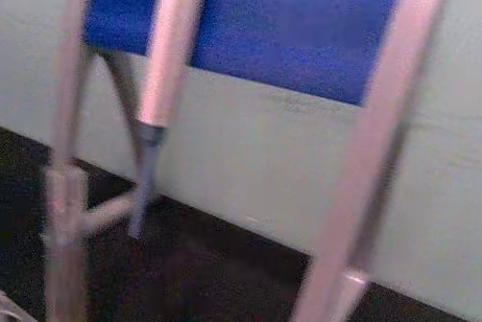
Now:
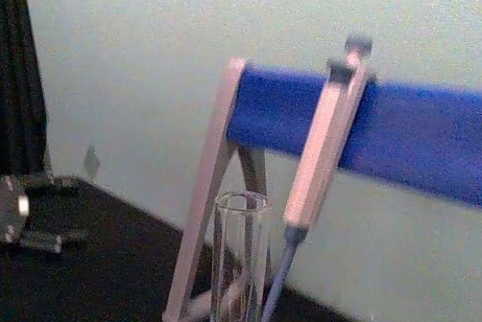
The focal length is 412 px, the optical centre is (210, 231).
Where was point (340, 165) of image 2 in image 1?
[192, 63]
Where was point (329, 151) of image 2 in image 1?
[175, 47]
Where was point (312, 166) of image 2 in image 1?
[159, 64]
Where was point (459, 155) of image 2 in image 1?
[294, 44]
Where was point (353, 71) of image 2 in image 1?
out of view
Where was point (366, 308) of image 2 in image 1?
[246, 213]
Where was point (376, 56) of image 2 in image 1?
out of view
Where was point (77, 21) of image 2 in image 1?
out of view
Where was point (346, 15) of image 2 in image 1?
out of view
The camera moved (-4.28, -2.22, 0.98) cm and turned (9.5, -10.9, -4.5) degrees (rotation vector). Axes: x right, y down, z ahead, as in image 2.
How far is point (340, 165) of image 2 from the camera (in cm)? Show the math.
Same point in image 1: (192, 63)
Lens distortion: small
Corrected for the turn = (192, 63) rotated by (-9.5, 10.9, 4.5) degrees = (280, 139)
Shift in x = 280 - 340 = -60 px
Pixels from centre = 280 - 210 = 70 px
Depth = (focal length * move right - pixels from centre * move ahead) / shift = (412 * (-4.28) - 70 * 0.98) / (-60) = (-1763.36 - 68.6) / (-60) = -1831.96 / (-60) = 30.5 cm
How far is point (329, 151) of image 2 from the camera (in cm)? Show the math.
Same point in image 1: (175, 47)
Lens distortion: small
Corrected for the turn = (175, 47) rotated by (-9.5, 10.9, 4.5) degrees = (265, 124)
Shift in x = 265 - 329 = -64 px
Pixels from centre = 265 - 210 = 55 px
Depth = (focal length * move right - pixels from centre * move ahead) / shift = (412 * (-4.28) - 55 * 0.98) / (-64) = (-1763.36 - 53.9) / (-64) = -1817.26 / (-64) = 28.4 cm
